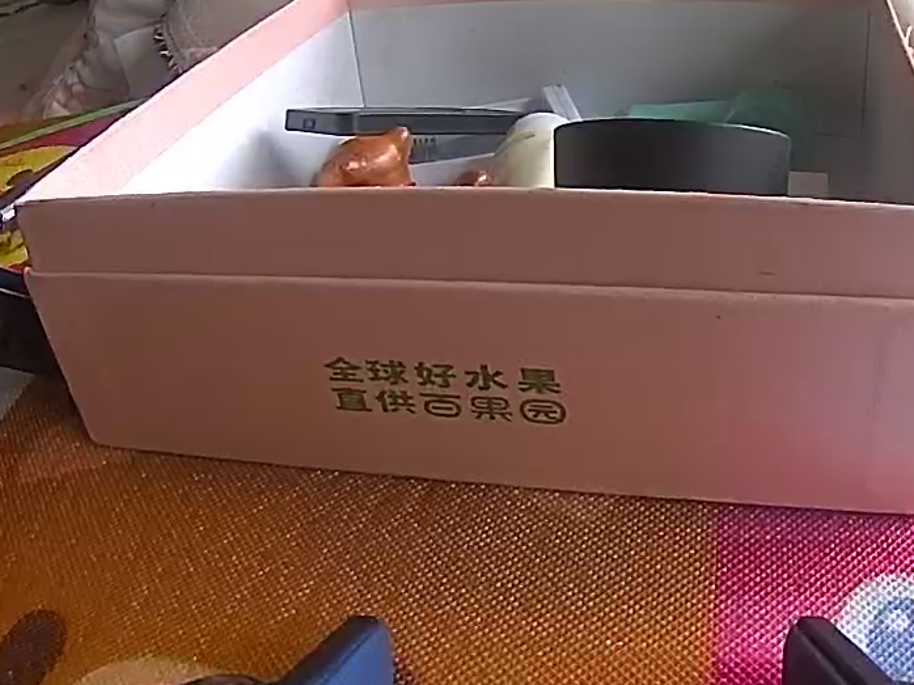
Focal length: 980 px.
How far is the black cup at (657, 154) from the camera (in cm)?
19.2
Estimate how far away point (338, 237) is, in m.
0.175
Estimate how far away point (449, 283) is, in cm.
17.6
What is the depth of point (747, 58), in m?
0.328
